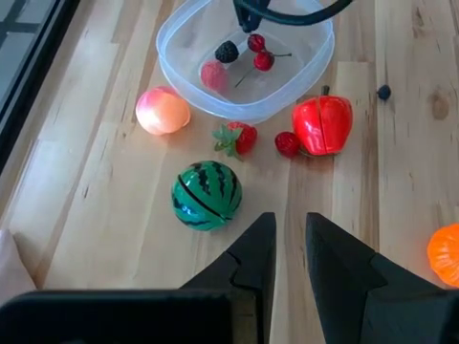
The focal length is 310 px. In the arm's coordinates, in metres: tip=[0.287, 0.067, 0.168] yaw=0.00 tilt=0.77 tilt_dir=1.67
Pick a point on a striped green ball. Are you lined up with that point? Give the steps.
Striped green ball: pixel (207, 187)
Going straight down, the gripper lands at: (300, 278)
Offset right in the picture ≈ -0.072 m
Offset up in the picture ≈ 0.065 m
Picture right, in the arm's axes = (cos(yaw), sin(yaw)) = (cos(0.00), sin(0.00)) = (1.000, 0.000)
Picture up, in the arm's axes = (-sin(yaw), cos(yaw)) = (0.000, 1.000)
Move = offset right * picture right + offset up * picture up = -0.072 * (1.000, 0.000) + 0.065 * (0.000, 1.000) = (-0.072, 0.065) m
Target = tip + move = (0.287, 0.067) + (-0.072, 0.065) = (0.215, 0.132) m
Distance to move = sqrt((-0.072)^2 + 0.065^2) = 0.097 m
Lined up (within 0.02 m)? 0.097 >= 0.02, so no
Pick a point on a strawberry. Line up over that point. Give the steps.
Strawberry: pixel (237, 134)
Going straight down, the gripper lands at: (300, 278)
Offset right in the picture ≈ -0.056 m
Offset up in the picture ≈ 0.132 m
Picture right, in the arm's axes = (cos(yaw), sin(yaw)) = (cos(0.00), sin(0.00)) = (1.000, 0.000)
Picture up, in the arm's axes = (-sin(yaw), cos(yaw)) = (0.000, 1.000)
Move = offset right * picture right + offset up * picture up = -0.056 * (1.000, 0.000) + 0.132 * (0.000, 1.000) = (-0.056, 0.132) m
Target = tip + move = (0.287, 0.067) + (-0.056, 0.132) = (0.231, 0.199) m
Distance to move = sqrt((-0.056)^2 + 0.132^2) = 0.143 m
Lined up already (within 0.02 m)? 0.143 >= 0.02, so no
